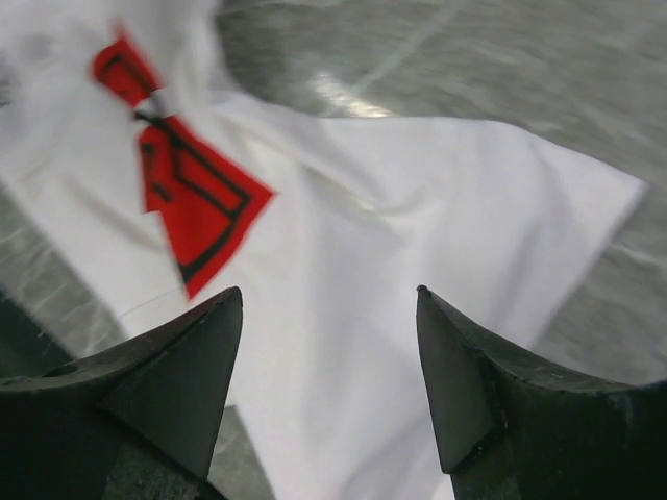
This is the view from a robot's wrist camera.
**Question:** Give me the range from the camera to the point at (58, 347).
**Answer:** 14.2 inches

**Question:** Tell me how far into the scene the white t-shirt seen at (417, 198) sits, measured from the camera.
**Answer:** 10.5 inches

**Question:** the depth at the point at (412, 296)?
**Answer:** 10.7 inches

